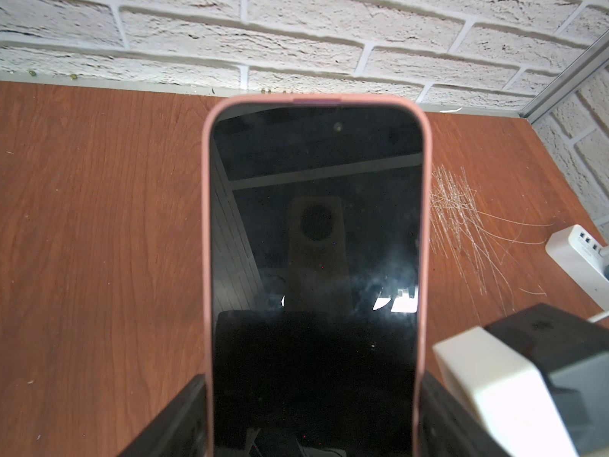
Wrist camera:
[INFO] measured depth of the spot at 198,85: 14in
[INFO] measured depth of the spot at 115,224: 10in
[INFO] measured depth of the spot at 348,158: 3in
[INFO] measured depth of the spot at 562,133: 19in
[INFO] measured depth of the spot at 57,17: 11in
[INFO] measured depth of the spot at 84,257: 9in
